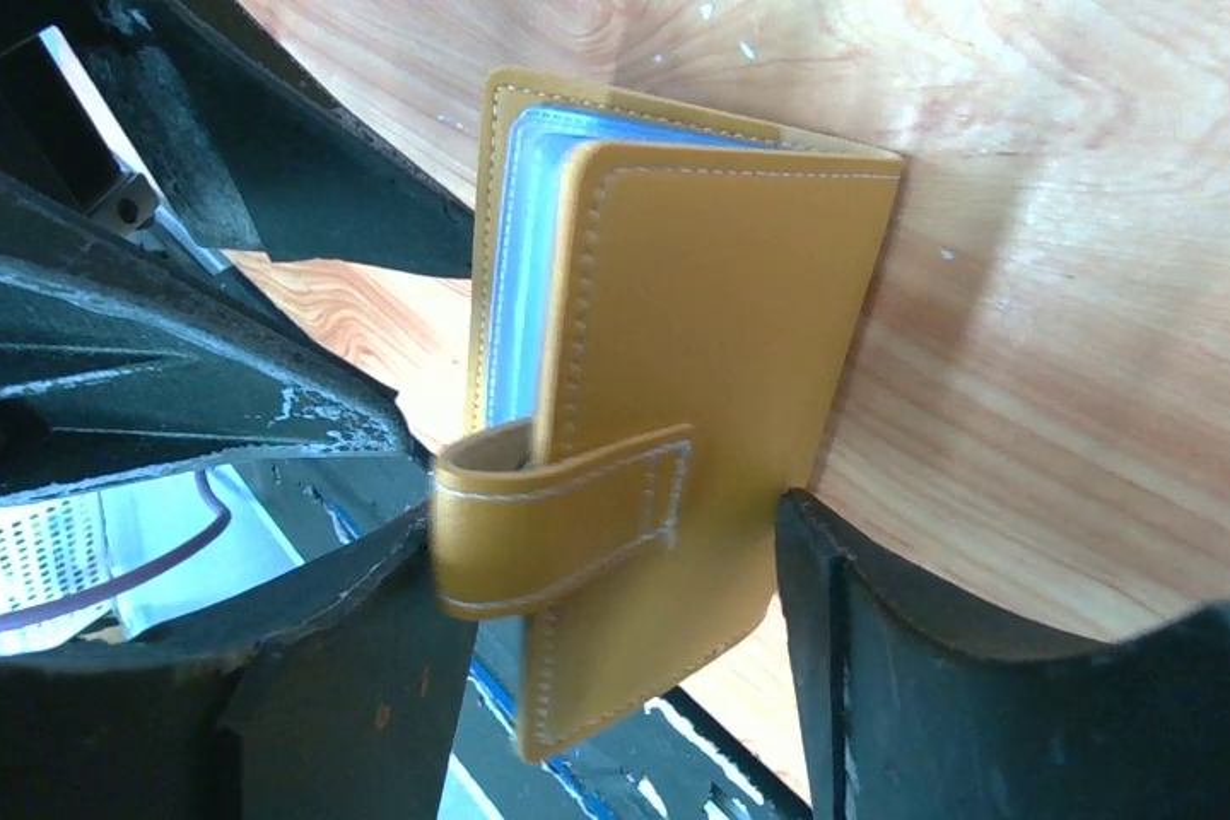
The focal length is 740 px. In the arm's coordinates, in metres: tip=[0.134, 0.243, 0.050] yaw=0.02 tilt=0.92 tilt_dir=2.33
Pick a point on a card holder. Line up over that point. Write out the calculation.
Card holder: pixel (685, 221)
Going straight down, the gripper lands at: (739, 452)
Error right in the picture ≈ 0.033 m, ignoring height (the point only appears left of the landing spot because of the viewpoint)
Error up in the picture ≈ 0.054 m
Picture right, in the arm's axes = (cos(yaw), sin(yaw)) = (cos(0.02), sin(0.02)) = (1.000, 0.020)
Picture up, in the arm's axes = (-sin(yaw), cos(yaw)) = (-0.020, 1.000)
Move = error right × picture right + error up × picture up = 0.033 × (1.000, 0.020) + 0.054 × (-0.020, 1.000) = (0.032, 0.055) m
New position = tip + move = (0.134, 0.243) + (0.032, 0.055) = (0.166, 0.298) m
Distance to move = √(0.032² + 0.055²) = 0.064 m
Lined up to begin with (within 0.02 m)? 0.064 ≥ 0.02, so no
